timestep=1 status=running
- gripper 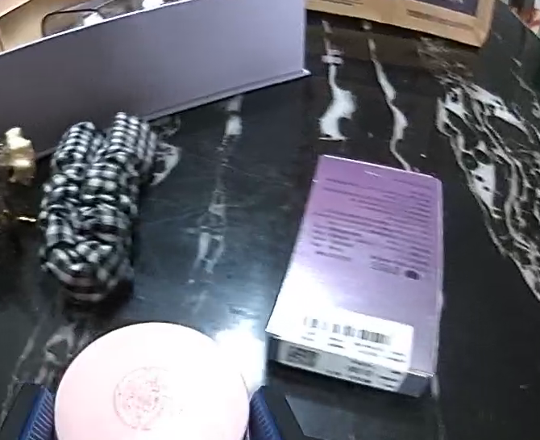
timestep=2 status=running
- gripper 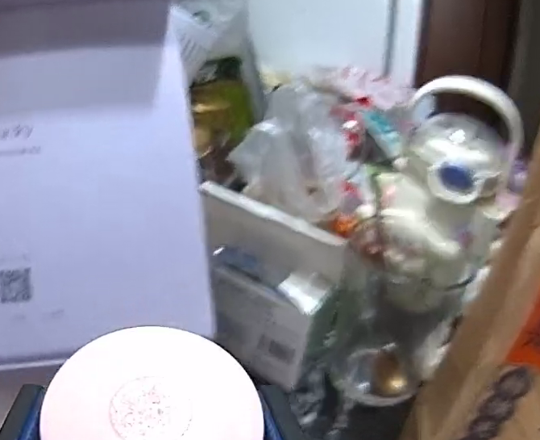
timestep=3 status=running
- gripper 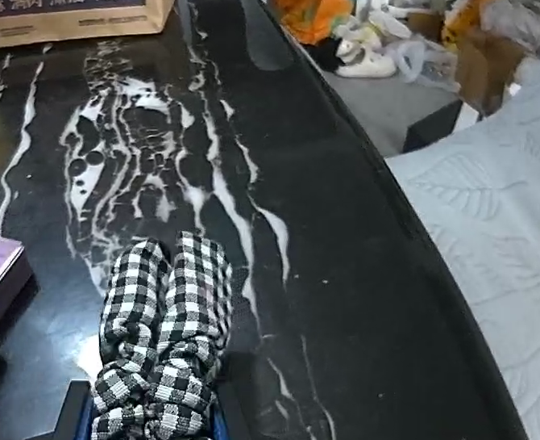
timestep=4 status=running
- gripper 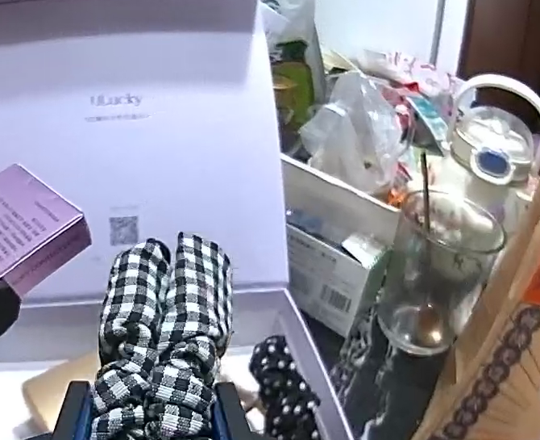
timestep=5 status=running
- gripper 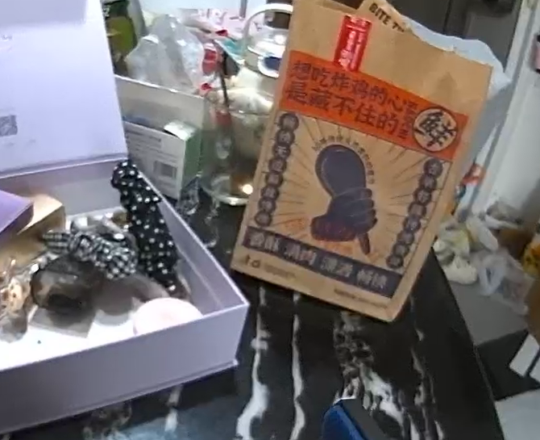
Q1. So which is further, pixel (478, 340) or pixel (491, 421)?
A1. pixel (478, 340)

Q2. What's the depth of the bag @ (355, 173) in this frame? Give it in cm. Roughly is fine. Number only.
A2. 37

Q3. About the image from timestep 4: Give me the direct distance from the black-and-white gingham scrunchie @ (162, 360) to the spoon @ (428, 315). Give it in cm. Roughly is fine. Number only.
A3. 33

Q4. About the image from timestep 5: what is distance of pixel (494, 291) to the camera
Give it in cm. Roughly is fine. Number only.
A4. 184

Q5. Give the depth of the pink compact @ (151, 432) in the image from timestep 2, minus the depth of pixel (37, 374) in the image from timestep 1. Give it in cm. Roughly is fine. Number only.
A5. -5

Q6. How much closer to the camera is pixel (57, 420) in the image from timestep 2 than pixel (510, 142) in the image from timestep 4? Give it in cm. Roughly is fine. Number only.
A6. 31

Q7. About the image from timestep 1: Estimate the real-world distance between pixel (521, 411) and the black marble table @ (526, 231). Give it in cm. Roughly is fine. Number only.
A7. 9

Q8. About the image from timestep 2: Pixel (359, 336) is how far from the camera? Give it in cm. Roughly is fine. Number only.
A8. 36

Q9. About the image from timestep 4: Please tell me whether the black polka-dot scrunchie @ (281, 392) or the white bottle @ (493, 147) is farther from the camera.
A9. white bottle

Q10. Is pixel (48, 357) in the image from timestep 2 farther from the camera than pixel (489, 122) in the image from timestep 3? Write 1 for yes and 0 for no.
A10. 0

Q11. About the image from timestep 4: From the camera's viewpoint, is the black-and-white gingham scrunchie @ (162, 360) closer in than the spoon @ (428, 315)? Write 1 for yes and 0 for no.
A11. 1

